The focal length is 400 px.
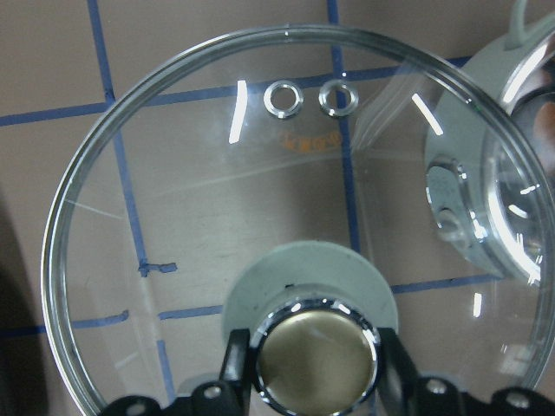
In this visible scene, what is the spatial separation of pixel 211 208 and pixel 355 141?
6.68 inches

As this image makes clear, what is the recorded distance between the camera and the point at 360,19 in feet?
1.311

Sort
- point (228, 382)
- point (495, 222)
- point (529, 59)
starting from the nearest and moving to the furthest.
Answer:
point (228, 382)
point (495, 222)
point (529, 59)

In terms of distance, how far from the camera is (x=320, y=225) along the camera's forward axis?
17.29 inches

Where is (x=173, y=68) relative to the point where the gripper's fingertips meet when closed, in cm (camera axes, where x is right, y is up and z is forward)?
(-5.8, 11.8, 1.1)

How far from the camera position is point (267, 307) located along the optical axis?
0.149 meters

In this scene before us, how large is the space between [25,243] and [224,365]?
412mm

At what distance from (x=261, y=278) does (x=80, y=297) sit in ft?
1.239

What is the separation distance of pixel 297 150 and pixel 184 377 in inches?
11.68

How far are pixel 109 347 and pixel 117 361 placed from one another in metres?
0.020

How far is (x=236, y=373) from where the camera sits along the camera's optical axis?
0.125 metres

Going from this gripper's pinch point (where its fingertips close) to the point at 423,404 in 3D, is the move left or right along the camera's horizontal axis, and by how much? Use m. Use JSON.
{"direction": "right", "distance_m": 0.026}

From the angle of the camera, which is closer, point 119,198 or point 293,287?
point 293,287

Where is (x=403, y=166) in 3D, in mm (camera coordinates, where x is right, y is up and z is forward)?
(130, 43, 426)

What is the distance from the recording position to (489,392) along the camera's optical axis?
46.9 centimetres

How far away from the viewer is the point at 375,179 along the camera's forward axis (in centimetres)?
42.9

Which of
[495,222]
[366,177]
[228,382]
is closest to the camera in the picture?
[228,382]

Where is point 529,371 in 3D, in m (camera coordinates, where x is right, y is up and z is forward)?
(0.122, -0.081, 0.196)

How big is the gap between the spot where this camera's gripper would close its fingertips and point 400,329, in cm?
33.6

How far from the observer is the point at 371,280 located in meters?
0.161

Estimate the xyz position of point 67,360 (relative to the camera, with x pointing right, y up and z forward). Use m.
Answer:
(-0.102, -0.074, 0.191)

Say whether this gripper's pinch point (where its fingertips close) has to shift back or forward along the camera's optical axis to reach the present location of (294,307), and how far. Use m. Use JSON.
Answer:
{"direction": "back", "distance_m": 0.023}

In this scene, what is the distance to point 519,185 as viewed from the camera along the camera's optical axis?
0.621 feet

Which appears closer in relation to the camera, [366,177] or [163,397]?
[366,177]

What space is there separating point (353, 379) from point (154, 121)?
0.356 m

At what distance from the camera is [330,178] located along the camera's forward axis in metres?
0.430
